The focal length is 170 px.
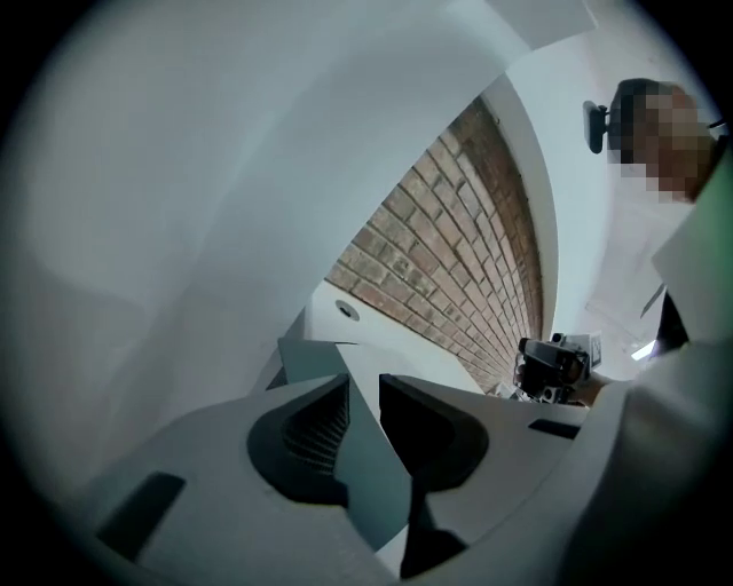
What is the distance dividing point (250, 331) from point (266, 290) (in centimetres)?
7.6

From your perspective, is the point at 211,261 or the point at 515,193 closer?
the point at 211,261

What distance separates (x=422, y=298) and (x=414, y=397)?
1.673ft

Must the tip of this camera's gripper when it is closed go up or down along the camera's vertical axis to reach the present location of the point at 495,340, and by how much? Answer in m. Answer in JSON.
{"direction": "down", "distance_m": 0.283}

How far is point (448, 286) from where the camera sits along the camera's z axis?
56.9cm

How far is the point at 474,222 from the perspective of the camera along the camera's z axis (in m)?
0.481

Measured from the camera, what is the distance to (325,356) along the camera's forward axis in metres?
0.198

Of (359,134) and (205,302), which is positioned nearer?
(359,134)

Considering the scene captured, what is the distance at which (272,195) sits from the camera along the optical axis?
0.518 ft

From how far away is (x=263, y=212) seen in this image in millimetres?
164

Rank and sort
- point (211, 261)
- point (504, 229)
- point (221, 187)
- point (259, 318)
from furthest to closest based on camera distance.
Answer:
point (504, 229), point (259, 318), point (211, 261), point (221, 187)

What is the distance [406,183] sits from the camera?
1.220 feet

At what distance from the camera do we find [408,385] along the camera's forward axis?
8.5 cm

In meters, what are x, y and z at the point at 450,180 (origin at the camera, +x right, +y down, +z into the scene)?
(0.229, -0.294, 0.396)

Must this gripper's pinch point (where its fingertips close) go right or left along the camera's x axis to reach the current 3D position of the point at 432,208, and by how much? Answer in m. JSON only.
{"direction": "right", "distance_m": 0.168}

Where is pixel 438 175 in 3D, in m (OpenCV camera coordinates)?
(0.186, -0.293, 0.382)

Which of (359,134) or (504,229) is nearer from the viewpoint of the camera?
(359,134)

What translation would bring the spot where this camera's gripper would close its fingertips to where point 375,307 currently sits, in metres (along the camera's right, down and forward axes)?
(0.019, 0.003, 0.403)

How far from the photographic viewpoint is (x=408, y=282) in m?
0.507

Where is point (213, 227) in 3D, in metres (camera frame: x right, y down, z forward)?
(-0.172, -0.069, 0.151)

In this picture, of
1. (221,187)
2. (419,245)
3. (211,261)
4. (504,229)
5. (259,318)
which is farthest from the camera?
(504,229)

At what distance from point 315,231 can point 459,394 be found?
7.78 inches

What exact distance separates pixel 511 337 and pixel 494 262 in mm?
852

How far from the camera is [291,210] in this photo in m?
0.172

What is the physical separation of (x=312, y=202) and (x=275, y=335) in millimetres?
196

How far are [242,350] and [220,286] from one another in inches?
4.52

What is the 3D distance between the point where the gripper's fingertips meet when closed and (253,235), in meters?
0.187
